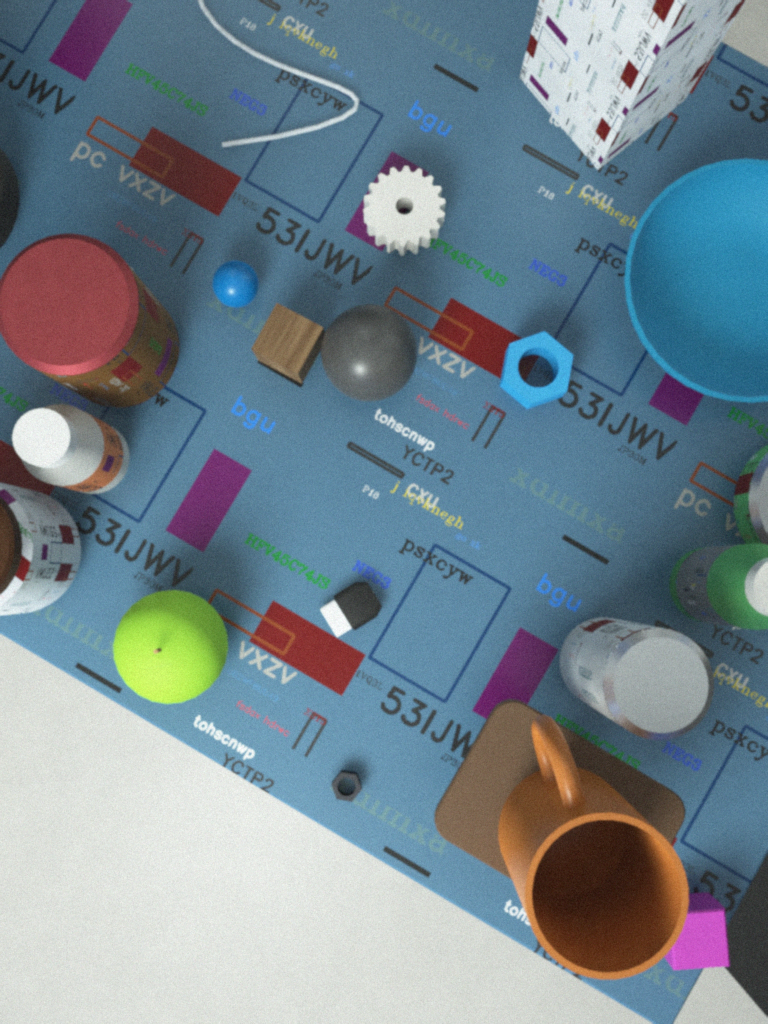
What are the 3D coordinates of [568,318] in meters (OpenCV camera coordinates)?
(0.114, -0.119, 0.632)

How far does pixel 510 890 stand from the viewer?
2.006 feet

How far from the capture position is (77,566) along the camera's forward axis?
0.616 metres

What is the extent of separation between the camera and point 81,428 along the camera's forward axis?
553 millimetres

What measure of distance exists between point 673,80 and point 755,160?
0.237 ft

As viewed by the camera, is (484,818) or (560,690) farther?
(560,690)

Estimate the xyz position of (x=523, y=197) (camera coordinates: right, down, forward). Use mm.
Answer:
(87, -195, 637)

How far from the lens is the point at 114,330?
522 mm

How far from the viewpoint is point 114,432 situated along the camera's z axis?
60.9 centimetres

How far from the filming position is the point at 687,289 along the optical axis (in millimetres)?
629

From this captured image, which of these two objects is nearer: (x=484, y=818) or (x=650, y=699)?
(x=650, y=699)

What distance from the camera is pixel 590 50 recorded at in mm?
546

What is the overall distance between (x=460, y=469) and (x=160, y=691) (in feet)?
0.721

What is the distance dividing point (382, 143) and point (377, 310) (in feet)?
0.417

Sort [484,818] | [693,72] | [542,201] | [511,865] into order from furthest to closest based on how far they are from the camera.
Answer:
1. [542,201]
2. [693,72]
3. [484,818]
4. [511,865]

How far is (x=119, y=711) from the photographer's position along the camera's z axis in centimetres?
146.8

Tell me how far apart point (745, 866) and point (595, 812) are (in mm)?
229
